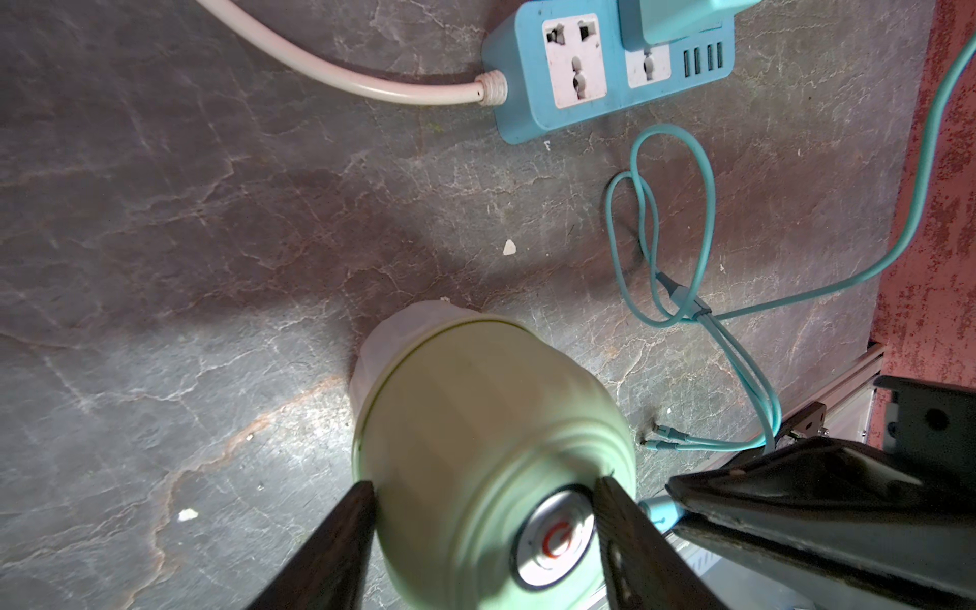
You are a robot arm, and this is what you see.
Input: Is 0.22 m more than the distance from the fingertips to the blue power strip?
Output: yes
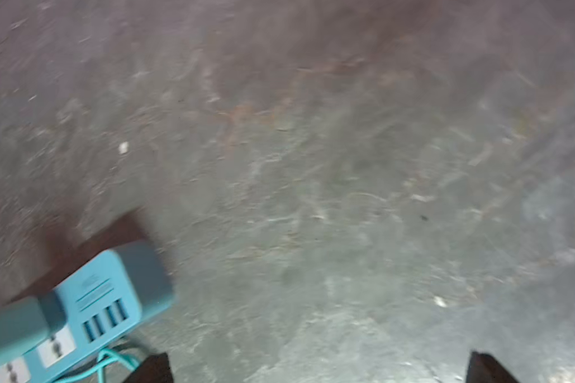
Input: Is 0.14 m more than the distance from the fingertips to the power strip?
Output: no
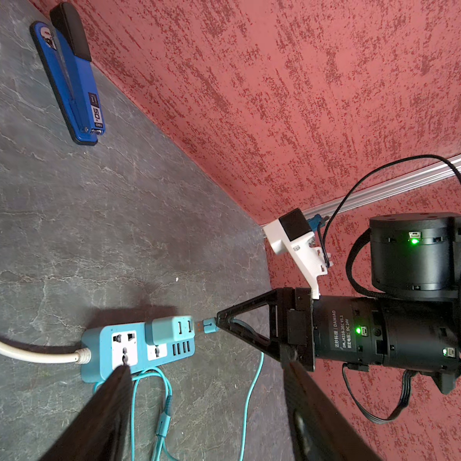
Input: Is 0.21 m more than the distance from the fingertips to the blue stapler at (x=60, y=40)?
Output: no
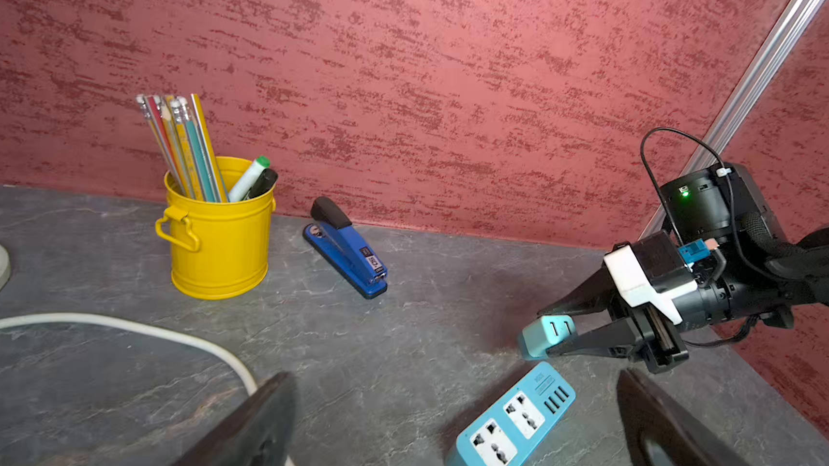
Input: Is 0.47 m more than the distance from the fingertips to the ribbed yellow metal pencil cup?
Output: yes
